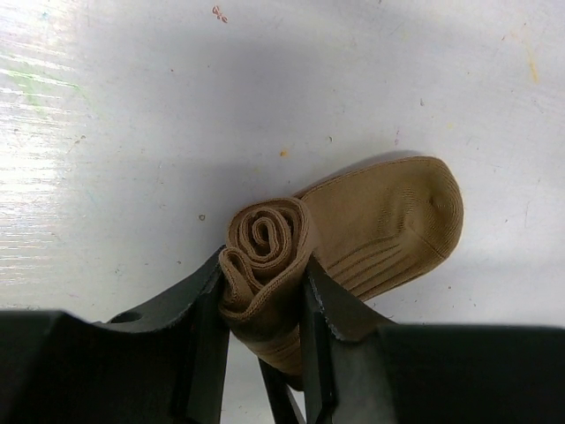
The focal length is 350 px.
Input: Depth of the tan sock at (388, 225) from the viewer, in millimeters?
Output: 172 mm
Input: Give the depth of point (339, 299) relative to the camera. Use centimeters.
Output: 8.9 cm
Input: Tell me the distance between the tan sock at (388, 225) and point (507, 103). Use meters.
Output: 0.091 m
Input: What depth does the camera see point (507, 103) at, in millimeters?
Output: 179 mm
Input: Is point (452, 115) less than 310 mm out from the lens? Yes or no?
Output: Yes
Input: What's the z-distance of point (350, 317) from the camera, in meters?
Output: 0.077 m
